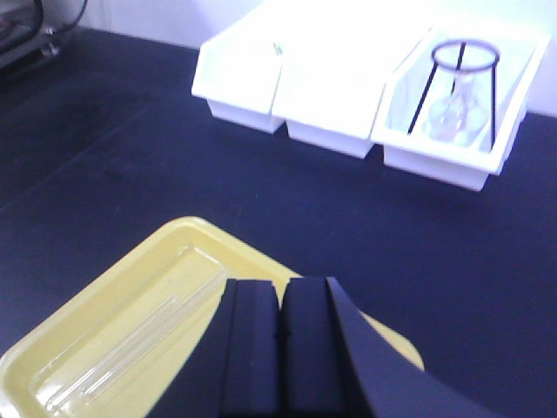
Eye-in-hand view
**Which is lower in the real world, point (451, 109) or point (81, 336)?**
point (81, 336)

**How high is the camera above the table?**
0.399 m

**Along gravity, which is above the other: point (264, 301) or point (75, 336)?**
point (264, 301)

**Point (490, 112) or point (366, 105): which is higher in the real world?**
point (366, 105)

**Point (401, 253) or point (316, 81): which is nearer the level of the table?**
point (401, 253)

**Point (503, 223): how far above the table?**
0.000 m

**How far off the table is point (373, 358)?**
0.322 m

